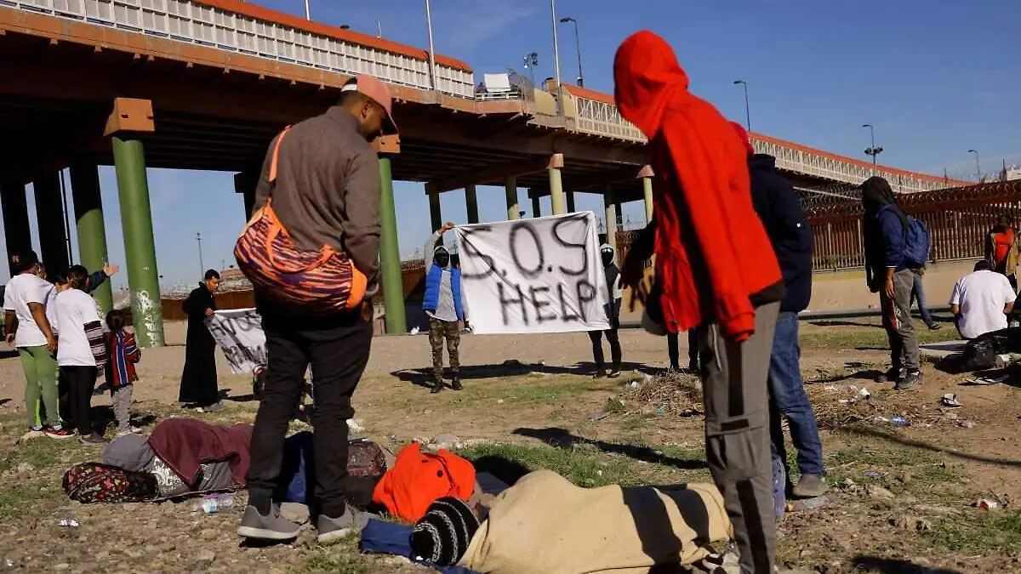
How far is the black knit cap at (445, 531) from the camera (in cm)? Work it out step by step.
Edges: (460, 499), (424, 564)
Real span ~ 31.0 cm
Apparent span = sqrt((460 - 424)**2 + (564 - 499)**2) = 74 px
Focal length ~ 810 px
Depth = focal length * real span / apparent span = 810 * 31.0 / 74 = 339.3 cm
